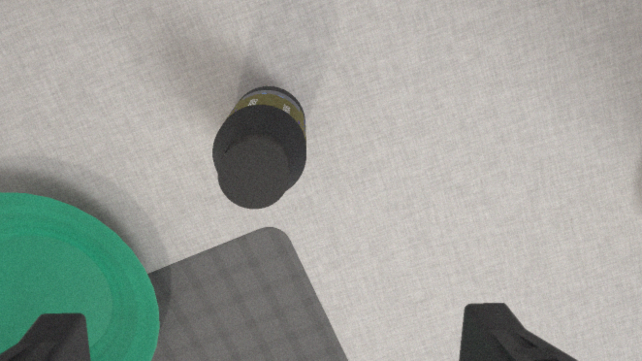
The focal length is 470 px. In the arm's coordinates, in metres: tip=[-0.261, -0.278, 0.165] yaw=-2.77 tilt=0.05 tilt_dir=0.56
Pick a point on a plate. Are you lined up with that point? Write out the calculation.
Plate: at (20, 277)
Where the gripper would land: (290, 178)
Error right in the picture ≈ -0.179 m
Error up in the picture ≈ -0.098 m
Picture right, in the arm's axes = (cos(yaw), sin(yaw)) = (cos(-2.77), sin(-2.77)) = (-0.932, -0.363)
Picture up, in the arm's axes = (-sin(yaw), cos(yaw)) = (0.363, -0.932)
Move = error right · picture right + error up · picture up = -0.179 · (-0.932, -0.363) + (-0.098) · (0.363, -0.932) = (0.131, 0.156) m
Goal = tip + move = (-0.261, -0.278) + (0.131, 0.156) = (-0.130, -0.122) m
Length of the move = √(0.131² + 0.156²) = 0.204 m
Lined up (within 0.02 m)? 0.204 ≥ 0.02, so no
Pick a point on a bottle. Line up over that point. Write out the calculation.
Bottle: at (261, 147)
Where the gripper would land: (290, 178)
Error right in the picture ≈ -0.012 m
Error up in the picture ≈ 0.020 m
Picture right, in the arm's axes = (cos(yaw), sin(yaw)) = (cos(-2.77), sin(-2.77)) = (-0.932, -0.363)
Picture up, in the arm's axes = (-sin(yaw), cos(yaw)) = (0.363, -0.932)
Move = error right · picture right + error up · picture up = -0.012 · (-0.932, -0.363) + 0.020 · (0.363, -0.932) = (0.018, -0.014) m
Goal = tip + move = (-0.261, -0.278) + (0.018, -0.014) = (-0.243, -0.292) m
Length of the move = √(0.018² + (-0.014)²) = 0.023 m
Lined up to begin with (within 0.02 m)? 0.023 ≥ 0.02, so no
